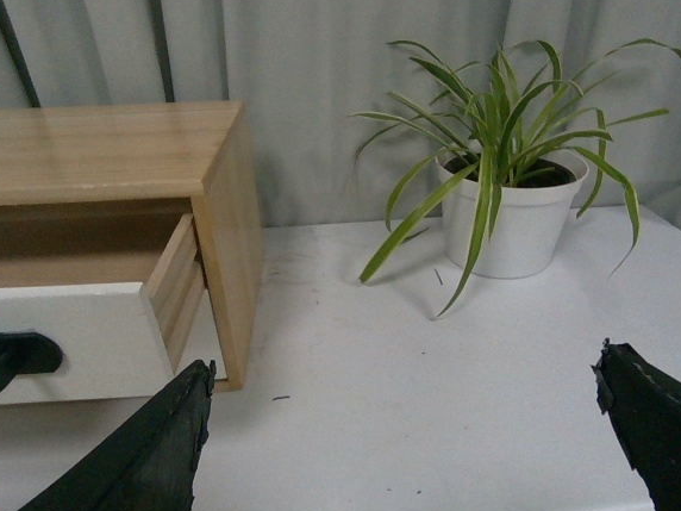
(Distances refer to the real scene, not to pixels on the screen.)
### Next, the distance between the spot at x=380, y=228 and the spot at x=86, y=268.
0.438 metres or so.

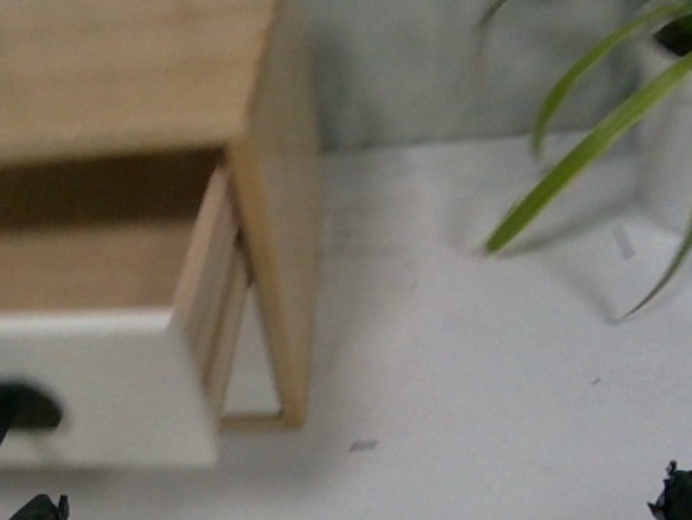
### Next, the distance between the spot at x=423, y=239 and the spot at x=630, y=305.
0.161 metres or so.

